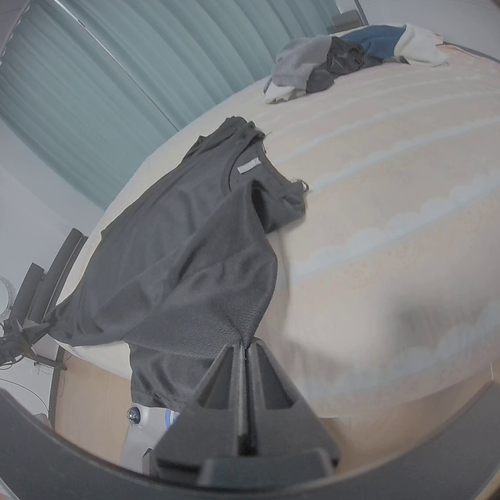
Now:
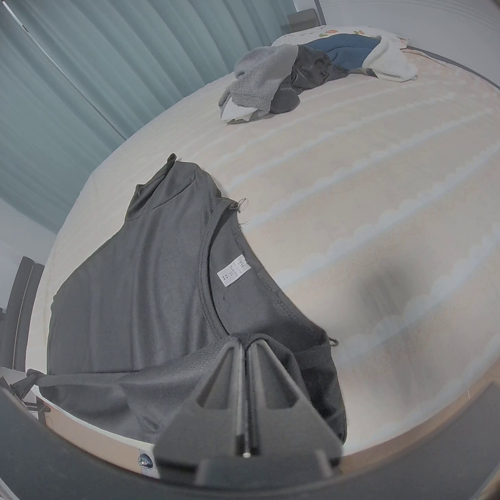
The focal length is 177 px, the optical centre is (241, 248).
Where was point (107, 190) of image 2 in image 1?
[159, 165]
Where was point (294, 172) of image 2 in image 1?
[320, 125]
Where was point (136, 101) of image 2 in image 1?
[190, 96]
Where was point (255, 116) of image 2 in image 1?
[294, 95]
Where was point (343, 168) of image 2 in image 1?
[363, 119]
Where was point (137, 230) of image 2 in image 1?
[180, 182]
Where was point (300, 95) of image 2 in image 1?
[335, 79]
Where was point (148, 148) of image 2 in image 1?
[199, 131]
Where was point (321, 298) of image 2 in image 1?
[332, 202]
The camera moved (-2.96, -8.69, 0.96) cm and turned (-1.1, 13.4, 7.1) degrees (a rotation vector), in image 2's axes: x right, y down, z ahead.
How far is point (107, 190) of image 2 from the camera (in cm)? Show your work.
Match in image 1: (159, 165)
Lens distortion: too large to triangulate
Estimated depth ≈ 52.7 cm
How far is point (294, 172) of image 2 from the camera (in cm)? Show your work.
Match in image 1: (320, 125)
Lens distortion: too large to triangulate
Estimated depth ≈ 20.6 cm
